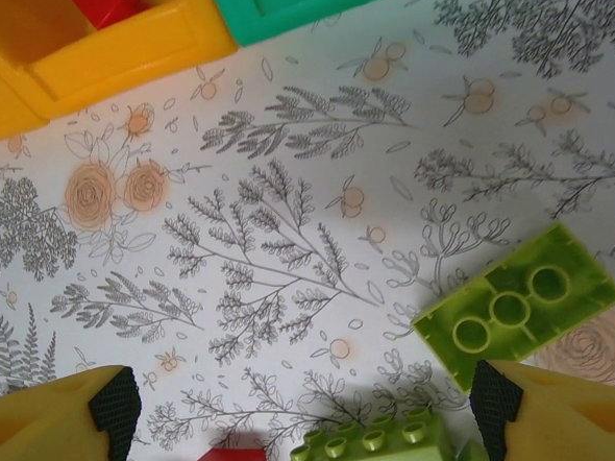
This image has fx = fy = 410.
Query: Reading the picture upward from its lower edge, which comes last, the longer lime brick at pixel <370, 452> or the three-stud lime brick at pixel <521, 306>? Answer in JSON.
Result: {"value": "the three-stud lime brick"}
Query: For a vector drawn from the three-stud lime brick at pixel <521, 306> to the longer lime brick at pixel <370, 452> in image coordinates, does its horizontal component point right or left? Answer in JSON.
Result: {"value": "left"}
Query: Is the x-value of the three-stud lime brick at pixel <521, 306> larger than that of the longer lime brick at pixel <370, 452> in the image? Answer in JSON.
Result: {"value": "yes"}
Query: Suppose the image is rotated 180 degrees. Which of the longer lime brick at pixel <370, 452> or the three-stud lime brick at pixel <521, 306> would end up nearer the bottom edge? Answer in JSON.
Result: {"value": "the three-stud lime brick"}
